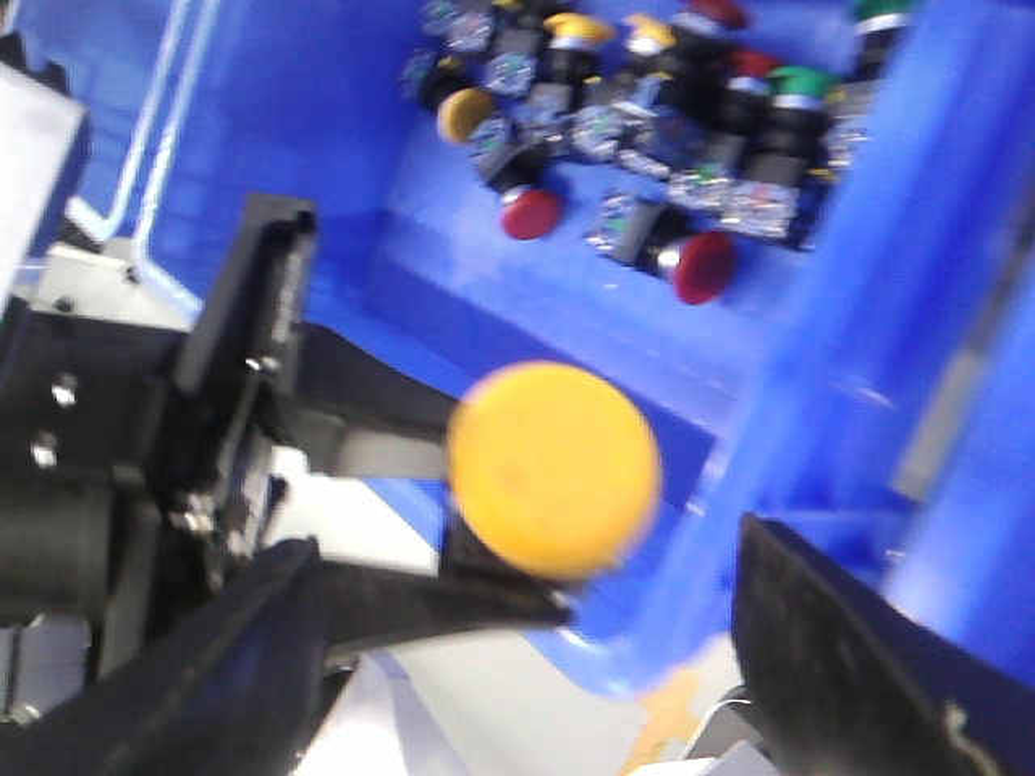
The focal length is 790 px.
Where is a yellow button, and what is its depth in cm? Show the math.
Pixel: (555, 464)
Edge pixels: (464, 403), (640, 534)
Apparent size = sqrt((640 - 464)^2 + (534 - 403)^2) = 219 px
Physical size: about 4.2 cm
Depth = focal length * physical size / apparent size = 790 * 4.2 / 219 = 15.2 cm
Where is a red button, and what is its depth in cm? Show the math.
Pixel: (529, 217)
Edge pixels: (502, 214), (560, 214)
Apparent size = 560 - 502 = 58 px
Physical size: about 3.5 cm
Depth = focal length * physical size / apparent size = 790 * 3.5 / 58 = 47.7 cm
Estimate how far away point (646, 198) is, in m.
0.412
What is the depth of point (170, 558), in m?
0.153
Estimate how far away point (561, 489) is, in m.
0.147
